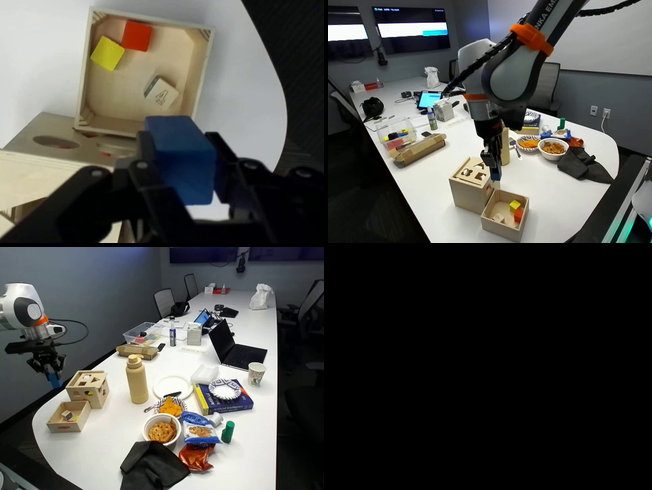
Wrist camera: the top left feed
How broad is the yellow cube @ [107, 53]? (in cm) approximately 3.0 cm
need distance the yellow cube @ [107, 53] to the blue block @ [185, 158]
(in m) approximately 0.231 m
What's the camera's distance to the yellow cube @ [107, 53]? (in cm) approximately 35.0 cm
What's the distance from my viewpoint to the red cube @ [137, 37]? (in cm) approximately 34.8 cm
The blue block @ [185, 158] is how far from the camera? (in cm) approximately 14.3 cm
